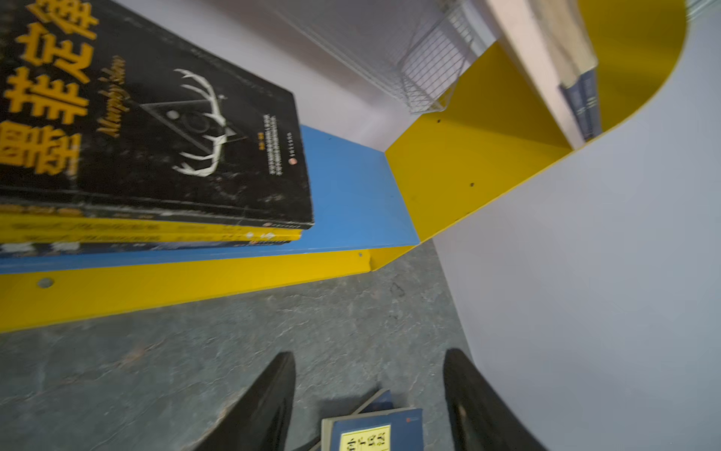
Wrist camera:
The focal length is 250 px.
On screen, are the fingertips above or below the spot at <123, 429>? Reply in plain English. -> In the picture, the fingertips are above the spot at <123, 429>.
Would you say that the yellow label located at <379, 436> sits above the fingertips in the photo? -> No.
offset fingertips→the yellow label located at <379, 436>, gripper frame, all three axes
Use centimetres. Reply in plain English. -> Expressed in the hand's own frame, the displacement to the yellow label located at <379, 436> is 2.3 cm to the right, 34.1 cm down and 13.9 cm forward.
